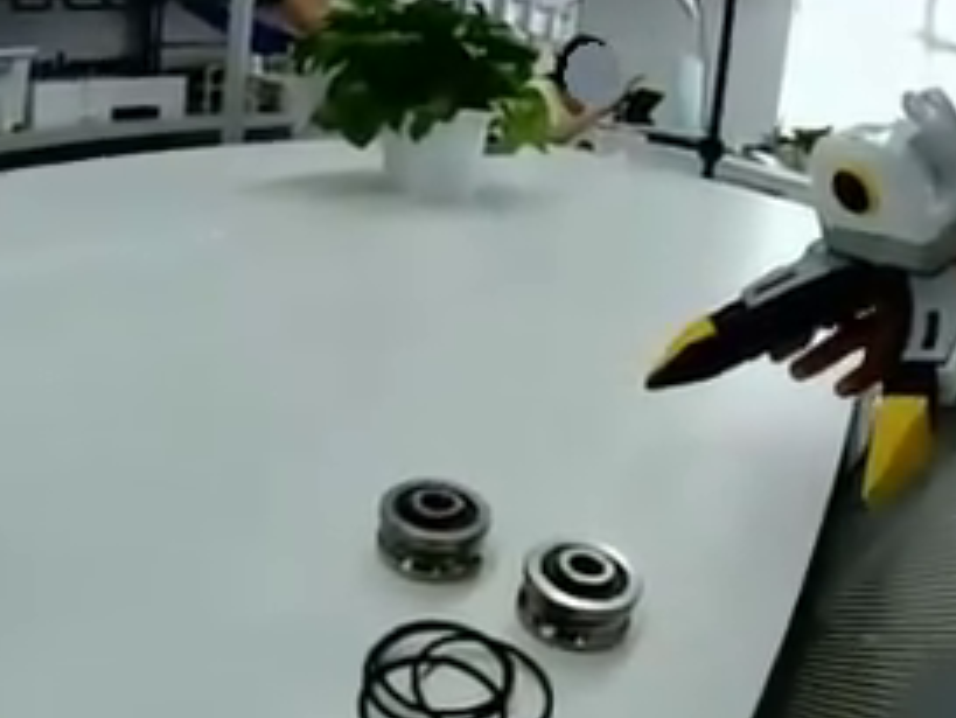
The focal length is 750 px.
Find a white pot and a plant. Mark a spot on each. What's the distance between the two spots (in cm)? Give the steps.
White pot: at (435, 169), depth ≈ 93.4 cm
Plant: at (421, 57), depth ≈ 85.1 cm
Gap across the image ≈ 12.6 cm
Depth gap = 93.4 - 85.1 = 8.3 cm
Total distance = sqrt(gap across the image^2 + depth gap^2) = sqrt(12.6^2 + 8.3^2) = 15.1 cm
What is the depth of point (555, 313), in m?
0.57
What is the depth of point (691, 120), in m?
2.12
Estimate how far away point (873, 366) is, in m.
0.34
